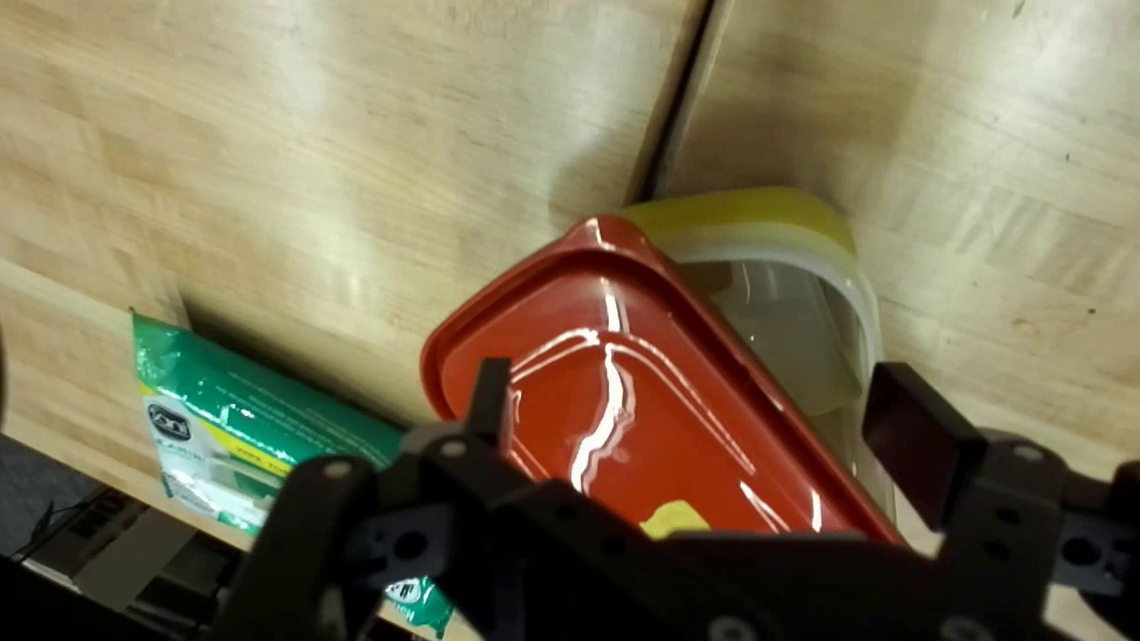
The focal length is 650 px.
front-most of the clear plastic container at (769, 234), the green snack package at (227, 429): The clear plastic container.
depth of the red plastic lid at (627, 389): 19.9 cm.
